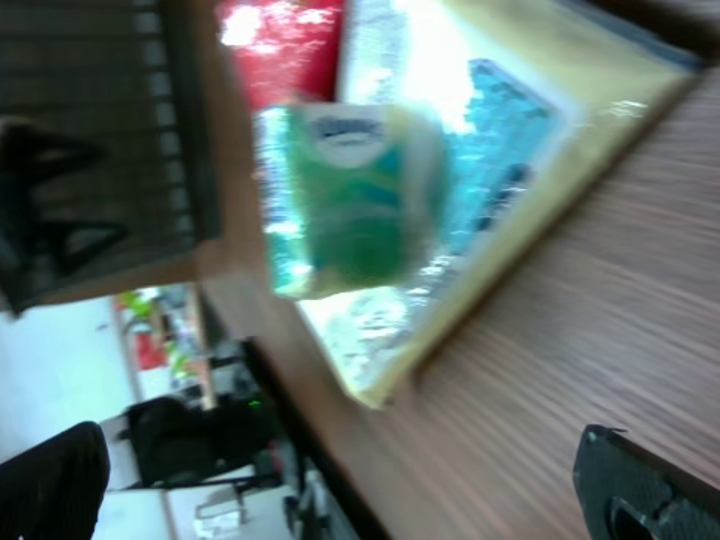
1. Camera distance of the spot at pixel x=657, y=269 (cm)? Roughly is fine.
The camera is 14 cm from the spot at pixel x=657, y=269.
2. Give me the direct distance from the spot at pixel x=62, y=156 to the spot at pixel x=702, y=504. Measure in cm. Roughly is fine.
approx 45 cm
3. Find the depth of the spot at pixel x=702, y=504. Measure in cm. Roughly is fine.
About 7 cm.
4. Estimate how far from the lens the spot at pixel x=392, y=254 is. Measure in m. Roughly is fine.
0.20 m.
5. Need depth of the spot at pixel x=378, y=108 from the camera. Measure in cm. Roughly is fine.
The depth is 19 cm.
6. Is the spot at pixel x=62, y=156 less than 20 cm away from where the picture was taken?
No
